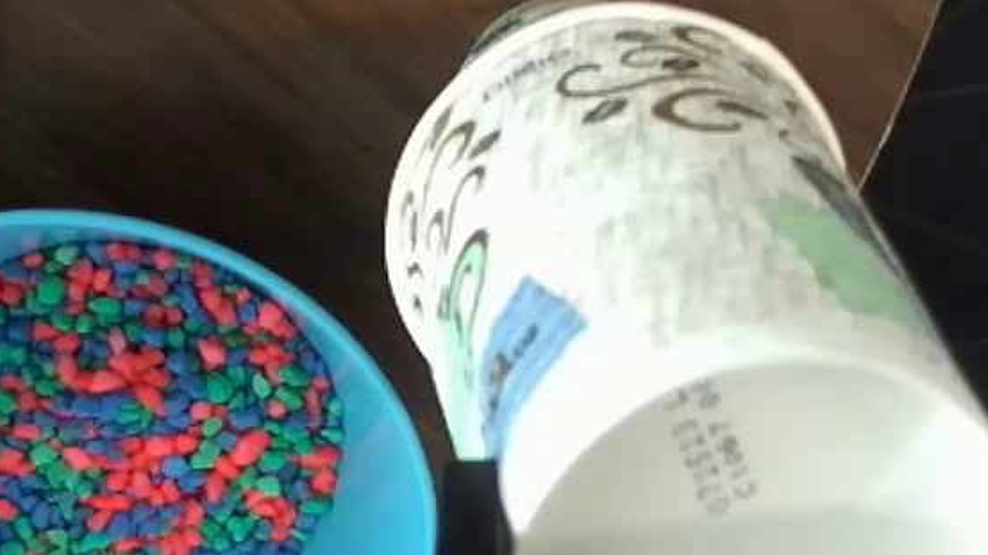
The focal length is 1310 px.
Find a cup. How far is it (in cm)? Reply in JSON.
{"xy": [672, 331], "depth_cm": 14.5}
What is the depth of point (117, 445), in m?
0.369
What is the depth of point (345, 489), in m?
0.384
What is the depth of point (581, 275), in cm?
16.1
